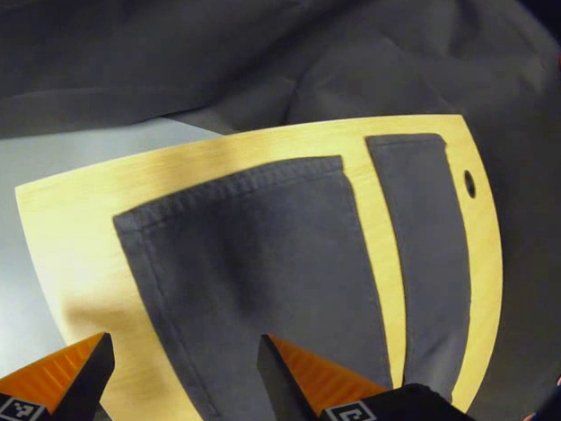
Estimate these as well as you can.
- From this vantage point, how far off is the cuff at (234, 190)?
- around 19.7 centimeters
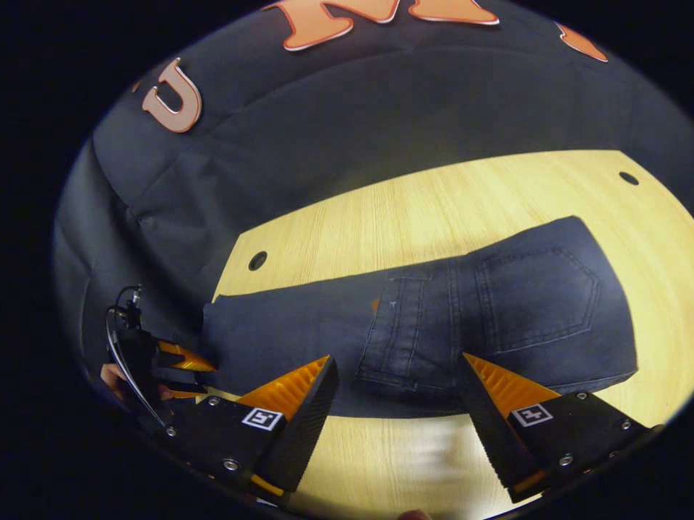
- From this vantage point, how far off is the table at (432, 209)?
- around 35.7 centimeters
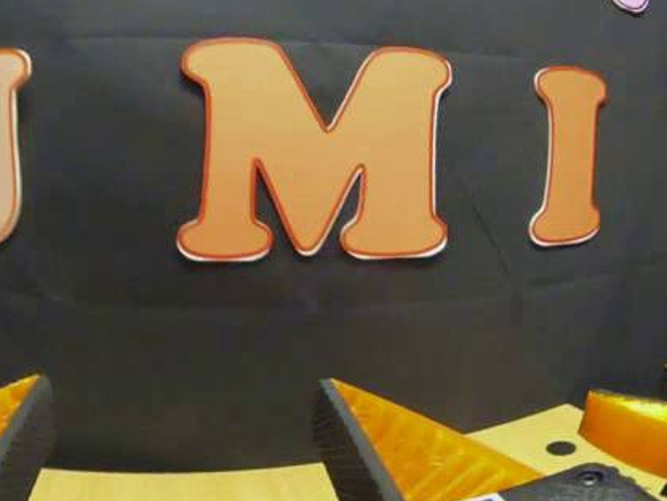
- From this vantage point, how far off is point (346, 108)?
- around 60.3 centimeters
